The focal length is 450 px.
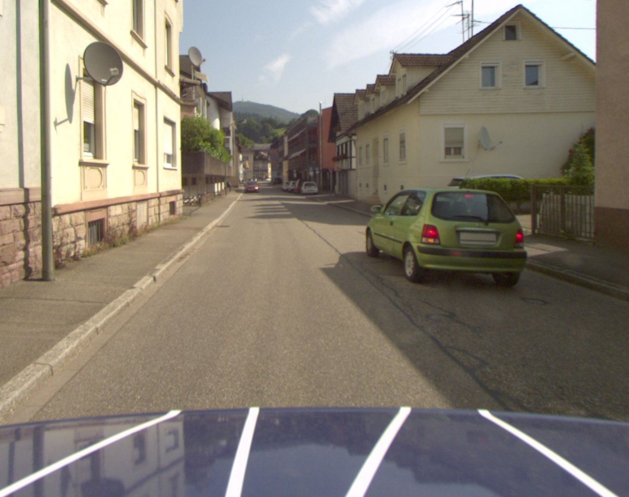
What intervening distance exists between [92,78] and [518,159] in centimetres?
1879

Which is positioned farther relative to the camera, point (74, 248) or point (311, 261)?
point (311, 261)

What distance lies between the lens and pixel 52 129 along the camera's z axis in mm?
6648

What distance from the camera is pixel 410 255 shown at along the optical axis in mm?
6995

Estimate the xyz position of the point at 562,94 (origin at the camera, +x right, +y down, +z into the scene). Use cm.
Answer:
(1068, -687, 2052)

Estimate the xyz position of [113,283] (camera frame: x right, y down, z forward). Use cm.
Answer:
(-323, 56, 687)

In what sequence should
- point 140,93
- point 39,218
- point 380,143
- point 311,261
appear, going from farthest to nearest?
point 380,143, point 140,93, point 311,261, point 39,218

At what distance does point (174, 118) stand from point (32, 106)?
9983 millimetres

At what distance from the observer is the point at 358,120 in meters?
32.6

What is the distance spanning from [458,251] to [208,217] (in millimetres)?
15703

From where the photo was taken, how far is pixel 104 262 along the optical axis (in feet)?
27.3

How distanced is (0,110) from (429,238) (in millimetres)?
6103

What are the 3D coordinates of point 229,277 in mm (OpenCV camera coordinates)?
(-1596, 497, 8063)

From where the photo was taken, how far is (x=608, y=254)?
33.0 ft

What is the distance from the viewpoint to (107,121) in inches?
360

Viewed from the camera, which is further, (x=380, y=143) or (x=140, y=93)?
(x=380, y=143)

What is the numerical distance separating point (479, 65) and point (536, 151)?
15.0 feet

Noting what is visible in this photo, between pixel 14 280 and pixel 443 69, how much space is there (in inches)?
734

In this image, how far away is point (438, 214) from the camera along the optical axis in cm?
652

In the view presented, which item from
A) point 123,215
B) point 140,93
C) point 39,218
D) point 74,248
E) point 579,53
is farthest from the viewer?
point 579,53

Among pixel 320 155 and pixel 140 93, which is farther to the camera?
pixel 320 155

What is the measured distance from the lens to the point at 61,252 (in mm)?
7010

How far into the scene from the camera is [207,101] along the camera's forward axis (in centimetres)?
4836
